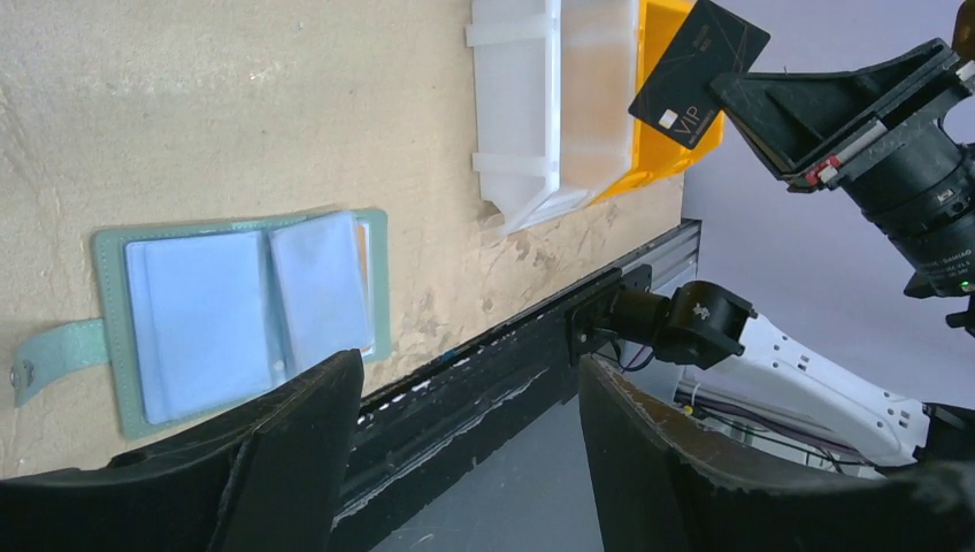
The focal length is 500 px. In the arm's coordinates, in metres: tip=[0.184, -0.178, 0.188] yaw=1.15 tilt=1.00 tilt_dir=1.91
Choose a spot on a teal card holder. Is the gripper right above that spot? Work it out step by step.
Teal card holder: at (83, 344)
Spot straight below the gripper: (229, 276)
Error right in the image ~ -0.063 m
Error up in the image ~ -0.023 m
Image right, in the arm's axes = (cos(yaw), sin(yaw)) = (cos(1.15), sin(1.15)) = (0.408, 0.913)
Image up, in the arm's axes = (-sin(yaw), cos(yaw)) = (-0.913, 0.408)
Move = error right * image right + error up * image up = -0.063 * (0.408, 0.913) + (-0.023) * (-0.913, 0.408) = (-0.005, -0.067) m
Target = tip + move = (0.184, -0.178) + (-0.005, -0.067) = (0.179, -0.245) m
Distance to move = sqrt((-0.005)**2 + (-0.067)**2) = 0.067 m
Lined up (within 0.02 m)? 0.067 >= 0.02, so no
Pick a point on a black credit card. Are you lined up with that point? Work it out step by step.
Black credit card: at (715, 46)
Spot straight below the gripper: (229, 276)
Error right in the image ~ 0.259 m
Error up in the image ~ 0.137 m
Image right, in the arm's axes = (cos(yaw), sin(yaw)) = (cos(1.15), sin(1.15)) = (0.408, 0.913)
Image up, in the arm's axes = (-sin(yaw), cos(yaw)) = (-0.913, 0.408)
Move = error right * image right + error up * image up = 0.259 * (0.408, 0.913) + 0.137 * (-0.913, 0.408) = (-0.019, 0.292) m
Target = tip + move = (0.184, -0.178) + (-0.019, 0.292) = (0.165, 0.114) m
Distance to move = sqrt((-0.019)**2 + 0.292**2) = 0.293 m
Lined up (within 0.02 m)? 0.293 >= 0.02, so no
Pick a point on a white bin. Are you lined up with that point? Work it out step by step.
White bin: at (553, 46)
Spot straight below the gripper: (229, 276)
Error right in the image ~ 0.179 m
Error up in the image ~ 0.133 m
Image right, in the arm's axes = (cos(yaw), sin(yaw)) = (cos(1.15), sin(1.15)) = (0.408, 0.913)
Image up, in the arm's axes = (-sin(yaw), cos(yaw)) = (-0.913, 0.408)
Move = error right * image right + error up * image up = 0.179 * (0.408, 0.913) + 0.133 * (-0.913, 0.408) = (-0.048, 0.218) m
Target = tip + move = (0.184, -0.178) + (-0.048, 0.218) = (0.136, 0.040) m
Distance to move = sqrt((-0.048)**2 + 0.218**2) = 0.223 m
Lined up (within 0.02 m)? 0.223 >= 0.02, so no
